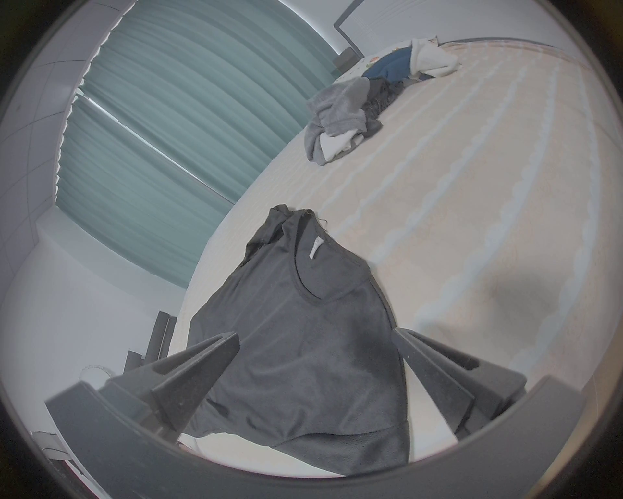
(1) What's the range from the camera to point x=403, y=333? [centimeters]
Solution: 8.2 cm
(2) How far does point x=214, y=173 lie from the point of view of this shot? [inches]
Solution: 54.0 in
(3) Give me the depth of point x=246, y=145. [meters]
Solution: 1.293 m
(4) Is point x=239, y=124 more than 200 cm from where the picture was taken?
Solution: No
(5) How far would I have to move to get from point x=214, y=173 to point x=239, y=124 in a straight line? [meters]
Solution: 0.511 m
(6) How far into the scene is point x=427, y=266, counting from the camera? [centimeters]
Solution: 12.5 cm
